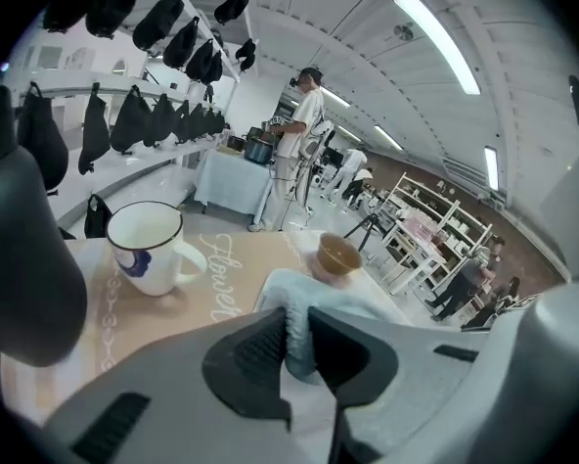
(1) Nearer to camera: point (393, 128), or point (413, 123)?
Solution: point (413, 123)
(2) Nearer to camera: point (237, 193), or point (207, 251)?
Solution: point (207, 251)
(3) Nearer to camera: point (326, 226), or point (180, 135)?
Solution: point (180, 135)
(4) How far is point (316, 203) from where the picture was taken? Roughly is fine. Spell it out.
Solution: three hundred thirty-seven centimetres
